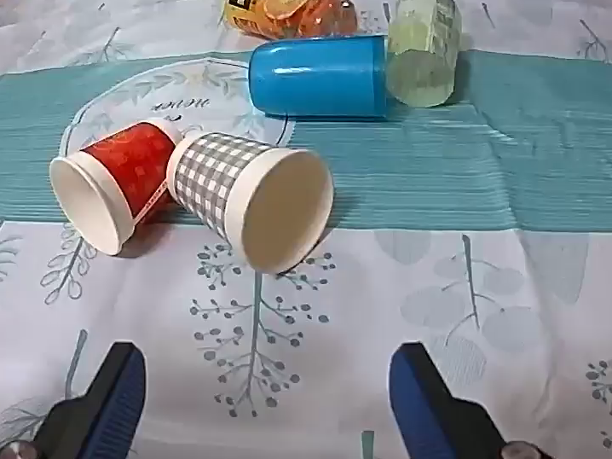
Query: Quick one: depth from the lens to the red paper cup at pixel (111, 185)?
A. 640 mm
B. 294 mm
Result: B. 294 mm
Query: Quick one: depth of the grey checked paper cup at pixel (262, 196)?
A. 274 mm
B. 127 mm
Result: A. 274 mm
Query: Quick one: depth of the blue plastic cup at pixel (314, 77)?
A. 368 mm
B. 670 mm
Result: A. 368 mm
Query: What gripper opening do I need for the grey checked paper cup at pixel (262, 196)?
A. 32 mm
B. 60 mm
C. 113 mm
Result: B. 60 mm
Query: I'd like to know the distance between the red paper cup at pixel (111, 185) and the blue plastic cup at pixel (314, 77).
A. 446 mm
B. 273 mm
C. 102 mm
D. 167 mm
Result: D. 167 mm
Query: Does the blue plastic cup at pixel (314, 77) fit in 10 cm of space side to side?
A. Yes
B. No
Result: A. Yes
